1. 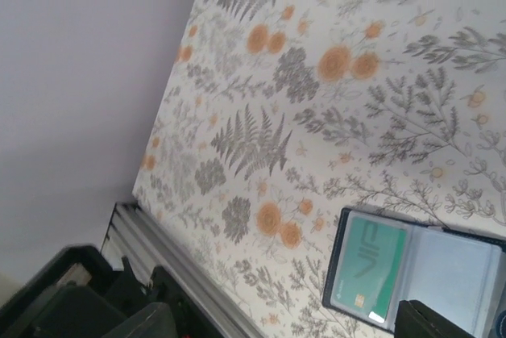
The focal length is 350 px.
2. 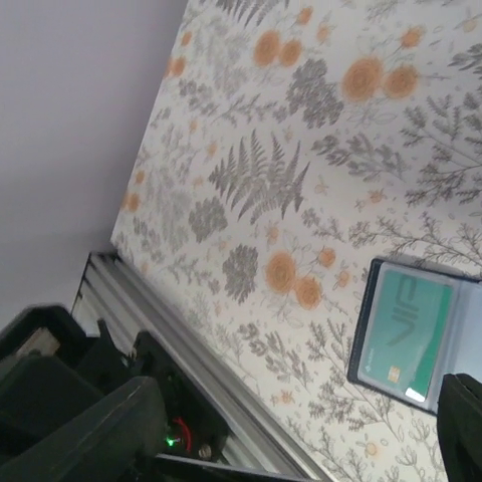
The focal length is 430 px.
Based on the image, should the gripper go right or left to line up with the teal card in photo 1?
right
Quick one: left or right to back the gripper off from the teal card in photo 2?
left
